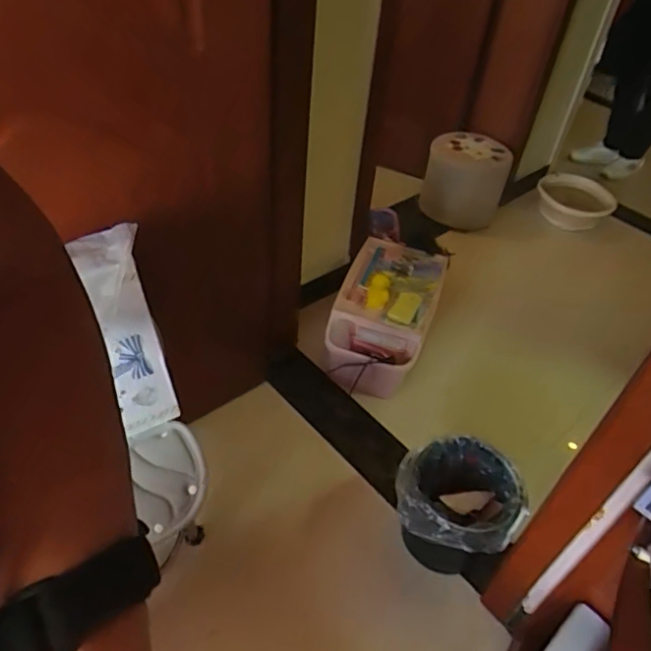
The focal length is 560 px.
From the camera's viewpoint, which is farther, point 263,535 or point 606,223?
point 606,223

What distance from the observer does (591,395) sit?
6.010 feet

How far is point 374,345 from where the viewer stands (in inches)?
57.75

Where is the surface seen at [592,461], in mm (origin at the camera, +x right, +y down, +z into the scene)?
(390, 199, 819)

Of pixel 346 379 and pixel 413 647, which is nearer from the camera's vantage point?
pixel 413 647

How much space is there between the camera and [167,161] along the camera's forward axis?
4.374 ft

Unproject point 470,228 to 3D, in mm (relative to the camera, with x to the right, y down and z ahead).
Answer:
(600, -401, 2315)

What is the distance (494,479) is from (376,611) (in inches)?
14.55

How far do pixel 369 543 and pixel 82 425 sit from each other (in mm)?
1105

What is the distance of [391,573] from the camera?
1201 millimetres

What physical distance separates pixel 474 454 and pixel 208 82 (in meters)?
0.91

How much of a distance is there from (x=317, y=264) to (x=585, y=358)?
3.138ft

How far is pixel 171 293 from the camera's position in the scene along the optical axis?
172.7 centimetres

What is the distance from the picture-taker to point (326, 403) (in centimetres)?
149.8

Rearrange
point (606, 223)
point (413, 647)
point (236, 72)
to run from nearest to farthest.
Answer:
point (236, 72) → point (413, 647) → point (606, 223)

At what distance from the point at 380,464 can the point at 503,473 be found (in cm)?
33.8

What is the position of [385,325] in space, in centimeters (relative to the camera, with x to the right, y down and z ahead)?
(16.0, -0.1, 148.5)

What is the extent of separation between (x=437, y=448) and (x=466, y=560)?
9.18 inches

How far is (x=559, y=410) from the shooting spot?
6.166ft

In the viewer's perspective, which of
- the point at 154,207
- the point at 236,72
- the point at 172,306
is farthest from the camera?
the point at 172,306

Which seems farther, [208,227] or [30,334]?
[208,227]

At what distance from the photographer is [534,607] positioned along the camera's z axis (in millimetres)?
1063

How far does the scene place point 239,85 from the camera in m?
1.04
